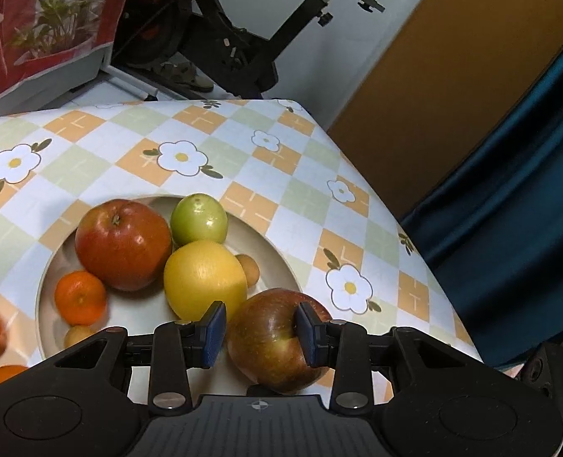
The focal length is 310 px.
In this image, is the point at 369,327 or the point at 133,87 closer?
the point at 369,327

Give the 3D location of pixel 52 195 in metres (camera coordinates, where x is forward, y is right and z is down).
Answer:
(0.220, -0.203, -0.031)

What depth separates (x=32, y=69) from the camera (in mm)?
622

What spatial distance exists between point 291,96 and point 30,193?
1.273 m

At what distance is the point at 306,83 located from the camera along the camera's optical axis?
1.258 m

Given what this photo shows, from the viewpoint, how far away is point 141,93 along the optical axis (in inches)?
42.47

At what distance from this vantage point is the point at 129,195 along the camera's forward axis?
0.847 feet

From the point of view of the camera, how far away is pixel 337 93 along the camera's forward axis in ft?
4.120

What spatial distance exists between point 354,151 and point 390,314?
55.7 cm

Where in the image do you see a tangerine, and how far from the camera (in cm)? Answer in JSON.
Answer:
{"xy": [80, 296], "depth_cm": 16.0}

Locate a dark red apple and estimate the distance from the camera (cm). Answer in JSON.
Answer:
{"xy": [266, 345], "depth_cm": 14.9}

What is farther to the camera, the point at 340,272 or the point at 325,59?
the point at 325,59

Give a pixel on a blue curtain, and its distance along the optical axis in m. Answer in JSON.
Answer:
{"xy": [515, 212], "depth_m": 0.504}

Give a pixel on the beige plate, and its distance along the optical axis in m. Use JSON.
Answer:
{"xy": [47, 283], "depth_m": 0.159}

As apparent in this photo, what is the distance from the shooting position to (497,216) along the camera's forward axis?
0.557 m

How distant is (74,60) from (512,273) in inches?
53.91

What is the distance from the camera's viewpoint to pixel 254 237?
26.2cm

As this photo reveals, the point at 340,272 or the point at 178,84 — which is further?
the point at 178,84

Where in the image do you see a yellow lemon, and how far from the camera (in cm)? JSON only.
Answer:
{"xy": [204, 277], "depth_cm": 18.2}

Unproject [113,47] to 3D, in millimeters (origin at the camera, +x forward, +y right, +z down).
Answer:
(998, -689, -772)

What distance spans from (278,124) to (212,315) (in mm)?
367

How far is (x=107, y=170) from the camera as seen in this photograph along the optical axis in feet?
0.860
